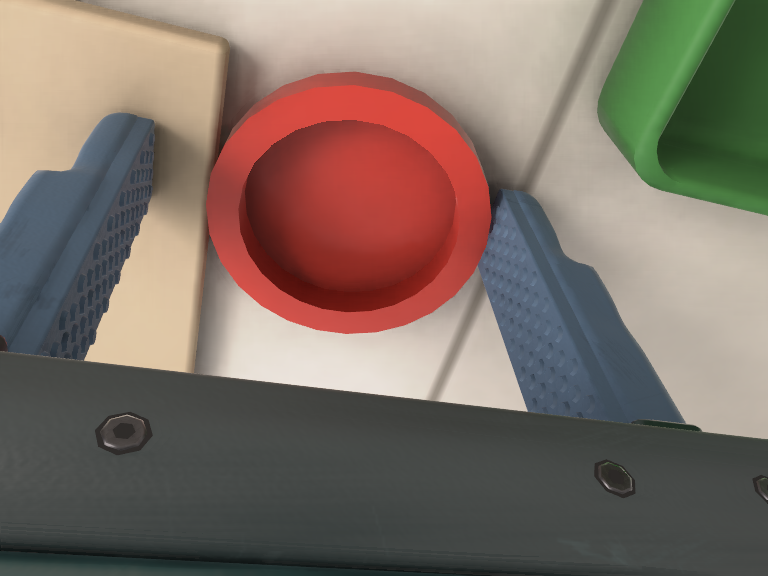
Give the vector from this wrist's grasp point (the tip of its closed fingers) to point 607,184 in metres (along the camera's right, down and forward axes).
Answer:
(0.069, -0.003, 0.008)

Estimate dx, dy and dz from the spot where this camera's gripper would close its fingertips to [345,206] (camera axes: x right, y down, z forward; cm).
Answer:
(0.3, 0.2, 0.8)

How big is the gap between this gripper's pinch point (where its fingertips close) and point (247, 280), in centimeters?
3.2

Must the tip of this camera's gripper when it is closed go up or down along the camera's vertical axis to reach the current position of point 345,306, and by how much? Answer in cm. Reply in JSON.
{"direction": "down", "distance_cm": 2.8}

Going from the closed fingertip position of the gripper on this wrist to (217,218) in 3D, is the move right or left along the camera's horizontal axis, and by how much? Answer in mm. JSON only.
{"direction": "left", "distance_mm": 27}

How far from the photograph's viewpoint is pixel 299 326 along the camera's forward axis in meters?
0.183

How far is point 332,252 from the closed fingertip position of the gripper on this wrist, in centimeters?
2.1

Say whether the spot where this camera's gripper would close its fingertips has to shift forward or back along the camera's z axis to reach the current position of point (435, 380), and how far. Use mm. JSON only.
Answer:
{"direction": "forward", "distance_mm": 48}

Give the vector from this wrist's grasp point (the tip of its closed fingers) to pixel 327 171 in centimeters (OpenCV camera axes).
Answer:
(-0.1, -0.5, 0.2)

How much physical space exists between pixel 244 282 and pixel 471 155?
65mm

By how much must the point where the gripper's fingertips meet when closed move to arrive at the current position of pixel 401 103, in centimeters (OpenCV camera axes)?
(1.7, -1.6, -1.7)

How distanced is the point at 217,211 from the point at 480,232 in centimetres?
6.3

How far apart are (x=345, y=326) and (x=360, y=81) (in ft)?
0.214

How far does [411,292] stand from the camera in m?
0.166

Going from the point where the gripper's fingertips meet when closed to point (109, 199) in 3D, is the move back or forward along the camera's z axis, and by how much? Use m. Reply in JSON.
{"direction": "back", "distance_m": 0.042}

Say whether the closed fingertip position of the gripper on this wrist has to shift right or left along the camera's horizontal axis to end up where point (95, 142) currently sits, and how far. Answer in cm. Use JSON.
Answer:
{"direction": "left", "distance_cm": 4.2}

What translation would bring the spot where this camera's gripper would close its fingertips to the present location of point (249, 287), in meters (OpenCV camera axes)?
(-0.021, 0.023, 0.012)

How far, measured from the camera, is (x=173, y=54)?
0.420ft

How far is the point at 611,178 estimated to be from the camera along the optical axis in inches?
6.18

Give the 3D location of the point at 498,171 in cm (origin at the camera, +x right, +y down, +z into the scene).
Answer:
(2.8, -2.9, 15.5)
